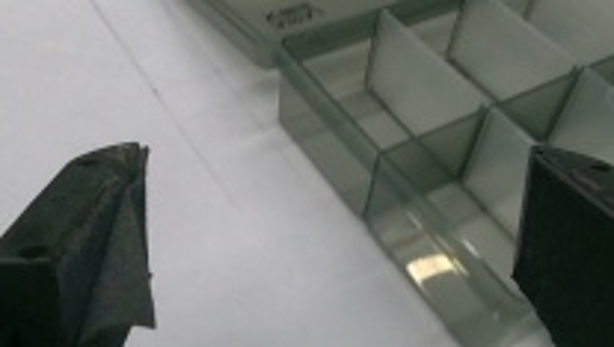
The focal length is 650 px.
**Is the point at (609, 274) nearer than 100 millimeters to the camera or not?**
Yes

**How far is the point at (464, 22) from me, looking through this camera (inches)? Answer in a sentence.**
The estimated depth of the point at (464, 22) from the camera is 11.5 inches.

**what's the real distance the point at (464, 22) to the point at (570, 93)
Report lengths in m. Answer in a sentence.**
A string stretched from the point at (464, 22) to the point at (570, 93) would measure 0.061 meters.

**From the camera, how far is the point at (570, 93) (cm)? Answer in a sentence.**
From where the picture was taken, the point at (570, 93) is about 25.4 centimeters away.

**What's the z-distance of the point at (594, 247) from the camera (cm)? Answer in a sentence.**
The distance from the camera to the point at (594, 247) is 8.5 centimeters.

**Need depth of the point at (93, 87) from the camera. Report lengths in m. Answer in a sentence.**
Looking through the camera, the point at (93, 87) is about 0.274 meters away.

